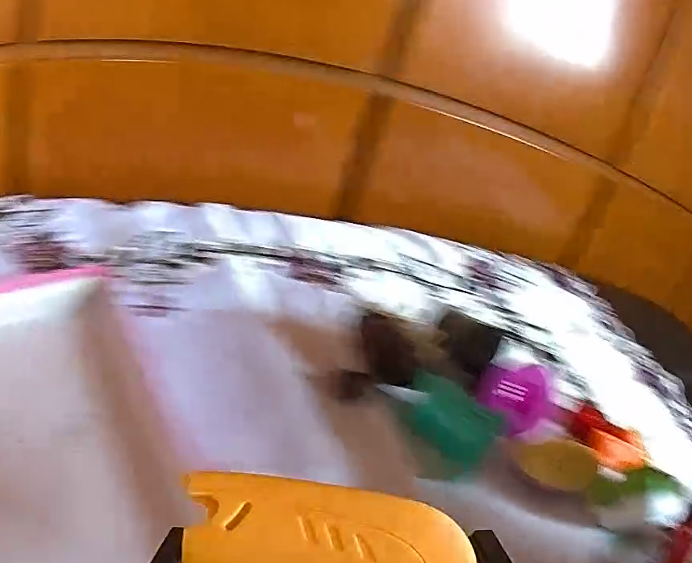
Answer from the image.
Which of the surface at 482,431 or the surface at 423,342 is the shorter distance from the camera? the surface at 482,431
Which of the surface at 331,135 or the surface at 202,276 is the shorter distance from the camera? the surface at 202,276
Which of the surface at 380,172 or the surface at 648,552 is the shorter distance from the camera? the surface at 648,552
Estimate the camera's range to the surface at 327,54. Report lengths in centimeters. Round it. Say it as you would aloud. forty-eight centimetres
